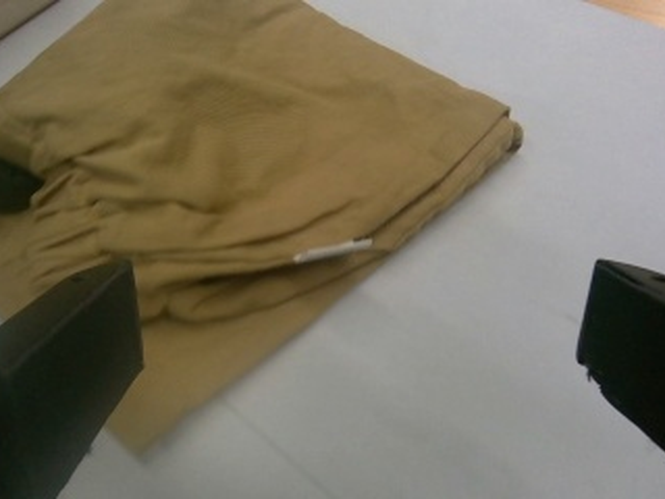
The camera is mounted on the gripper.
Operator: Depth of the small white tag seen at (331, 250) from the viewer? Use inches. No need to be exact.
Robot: 7 in
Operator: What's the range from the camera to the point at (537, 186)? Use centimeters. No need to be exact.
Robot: 21 cm
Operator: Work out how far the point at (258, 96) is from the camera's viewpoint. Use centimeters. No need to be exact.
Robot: 23 cm
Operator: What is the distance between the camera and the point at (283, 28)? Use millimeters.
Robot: 245 mm
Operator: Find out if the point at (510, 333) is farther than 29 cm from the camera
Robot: no
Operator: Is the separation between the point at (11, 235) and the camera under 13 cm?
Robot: no
